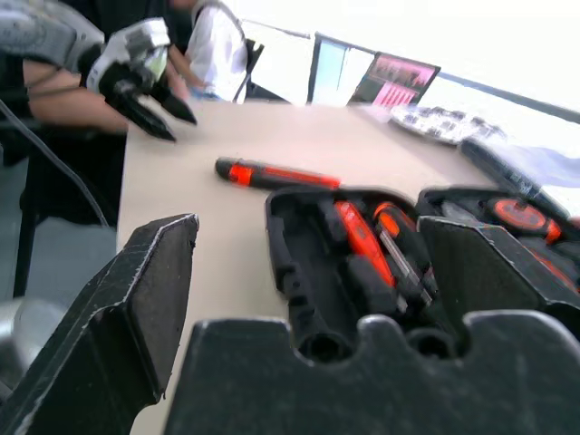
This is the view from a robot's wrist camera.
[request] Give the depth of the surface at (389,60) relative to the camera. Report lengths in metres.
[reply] 1.012 m
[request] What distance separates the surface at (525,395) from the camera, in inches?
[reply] 1.5 in
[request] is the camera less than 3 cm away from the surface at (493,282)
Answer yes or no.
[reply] No
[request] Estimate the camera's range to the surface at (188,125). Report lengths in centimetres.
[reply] 50.9 cm
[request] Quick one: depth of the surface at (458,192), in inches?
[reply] 14.3 in
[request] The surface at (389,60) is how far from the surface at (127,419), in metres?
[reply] 1.112 m
